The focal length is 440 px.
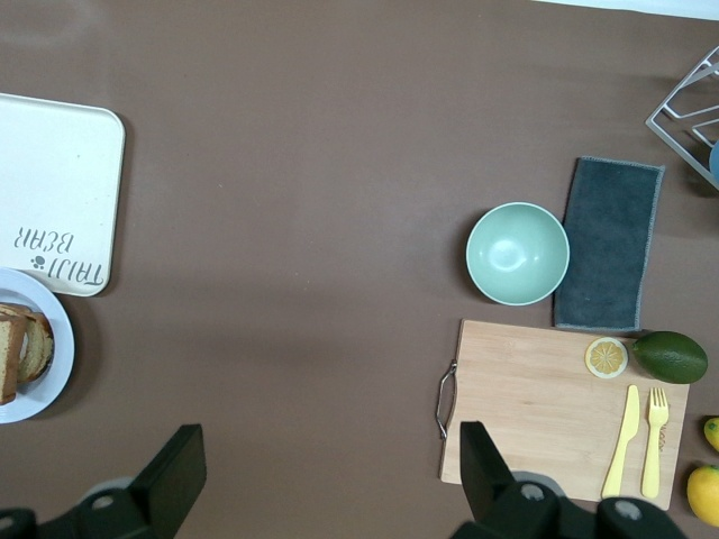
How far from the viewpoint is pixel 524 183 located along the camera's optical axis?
23.68 inches

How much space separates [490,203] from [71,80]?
2.002ft

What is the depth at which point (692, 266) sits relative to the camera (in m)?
0.605

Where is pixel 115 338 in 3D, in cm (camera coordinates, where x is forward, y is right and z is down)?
(62.3, -35.7, 9.7)

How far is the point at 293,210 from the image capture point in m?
0.608

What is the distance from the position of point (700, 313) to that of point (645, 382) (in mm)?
126

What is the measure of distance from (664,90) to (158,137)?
0.705 metres

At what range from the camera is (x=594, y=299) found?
60.6 cm

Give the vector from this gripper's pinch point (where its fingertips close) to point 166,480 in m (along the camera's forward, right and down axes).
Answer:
(-0.045, -0.043, -0.002)

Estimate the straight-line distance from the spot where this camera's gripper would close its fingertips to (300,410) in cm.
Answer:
48.6

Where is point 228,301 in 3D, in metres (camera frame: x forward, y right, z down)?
(0.616, -0.189, 0.043)

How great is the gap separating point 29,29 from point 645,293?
3.067ft

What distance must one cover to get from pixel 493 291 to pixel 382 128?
269mm

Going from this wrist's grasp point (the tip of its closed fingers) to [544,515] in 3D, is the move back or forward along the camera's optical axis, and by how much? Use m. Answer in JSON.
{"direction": "back", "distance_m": 0.068}

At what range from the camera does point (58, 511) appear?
0.634m

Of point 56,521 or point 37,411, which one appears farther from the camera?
point 37,411

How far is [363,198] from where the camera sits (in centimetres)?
60.6

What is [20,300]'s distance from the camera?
0.610m

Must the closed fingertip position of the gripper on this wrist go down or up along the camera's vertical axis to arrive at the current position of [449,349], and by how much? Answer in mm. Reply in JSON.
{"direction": "down", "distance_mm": 52}

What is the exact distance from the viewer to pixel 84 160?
604 millimetres

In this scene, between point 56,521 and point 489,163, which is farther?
point 489,163

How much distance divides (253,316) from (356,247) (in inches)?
6.92

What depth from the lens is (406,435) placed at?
0.622m

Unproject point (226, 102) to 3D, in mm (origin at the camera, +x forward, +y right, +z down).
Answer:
(601, -189, -234)
